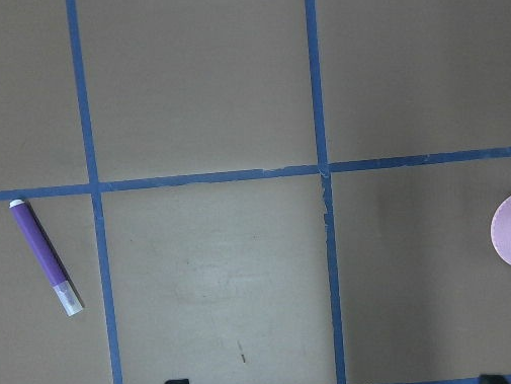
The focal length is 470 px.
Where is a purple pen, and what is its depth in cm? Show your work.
Position in the image: (46, 256)
Edge pixels: (15, 200), (75, 313)
Span in pixels = sqrt((75 - 15)^2 + (313 - 200)^2) = 128 px
True span: about 13.4 cm
Distance from the camera = focal length * true span / span in pixels = 470 * 13.4 / 128 = 49.2 cm
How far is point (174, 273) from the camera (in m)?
0.499
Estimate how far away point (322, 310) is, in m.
0.498
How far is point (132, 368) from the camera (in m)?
0.510
